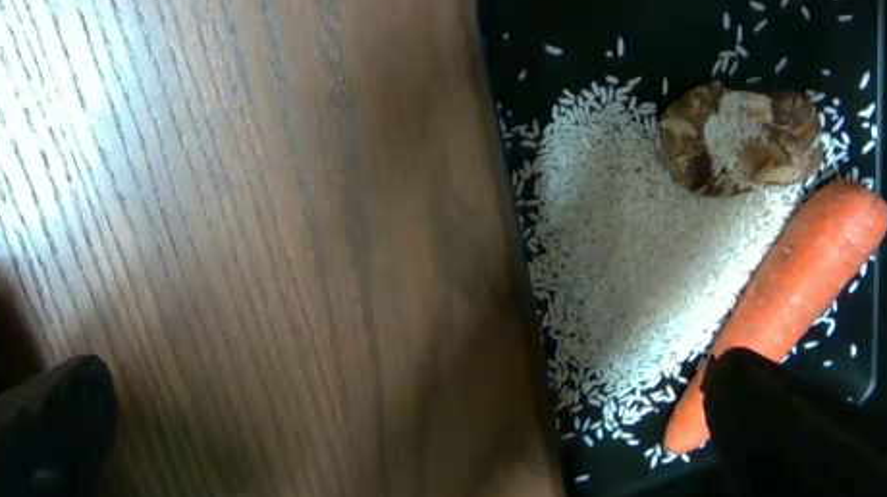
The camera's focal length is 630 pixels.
- What forward advance puts the fingertips level with the carrot at (824,247)?
- 132 mm.
- Does the end effector have to travel left to line up with the carrot at (824,247)? (Y/N)
- N.
